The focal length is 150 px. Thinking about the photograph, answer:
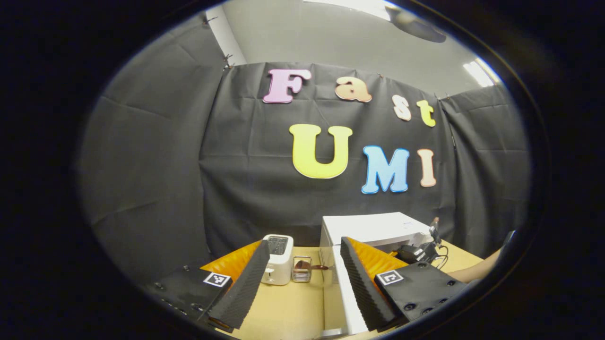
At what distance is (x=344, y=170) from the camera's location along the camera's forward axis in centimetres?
82.9

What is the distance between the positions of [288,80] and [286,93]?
132mm

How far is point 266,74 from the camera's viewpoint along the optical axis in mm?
822

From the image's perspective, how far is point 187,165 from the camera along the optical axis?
0.593m

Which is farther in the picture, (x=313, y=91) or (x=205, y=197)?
(x=313, y=91)

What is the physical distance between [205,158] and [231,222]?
43.8 cm

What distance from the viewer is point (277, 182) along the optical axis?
77.6 cm

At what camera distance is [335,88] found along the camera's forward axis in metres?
0.858

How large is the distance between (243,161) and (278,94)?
525 mm

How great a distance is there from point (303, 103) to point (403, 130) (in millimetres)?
736

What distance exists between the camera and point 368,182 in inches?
33.24

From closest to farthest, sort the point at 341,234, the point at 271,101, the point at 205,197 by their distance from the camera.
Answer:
the point at 341,234 < the point at 205,197 < the point at 271,101

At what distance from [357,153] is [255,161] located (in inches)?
22.97

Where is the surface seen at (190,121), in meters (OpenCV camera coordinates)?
(-0.572, -0.299, 0.572)

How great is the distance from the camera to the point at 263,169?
769mm

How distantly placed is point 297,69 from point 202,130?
0.798 metres

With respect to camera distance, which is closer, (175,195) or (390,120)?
(175,195)

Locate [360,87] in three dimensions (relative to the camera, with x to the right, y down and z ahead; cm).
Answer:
(41.6, -69.9, 85.9)

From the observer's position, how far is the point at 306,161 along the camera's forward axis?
80.4 cm

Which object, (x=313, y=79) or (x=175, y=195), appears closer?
(x=175, y=195)

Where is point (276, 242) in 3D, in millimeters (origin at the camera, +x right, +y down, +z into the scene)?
(-106, 324, 560)

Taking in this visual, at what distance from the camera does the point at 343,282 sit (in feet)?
0.774

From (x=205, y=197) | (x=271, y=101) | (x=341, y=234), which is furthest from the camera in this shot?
(x=271, y=101)
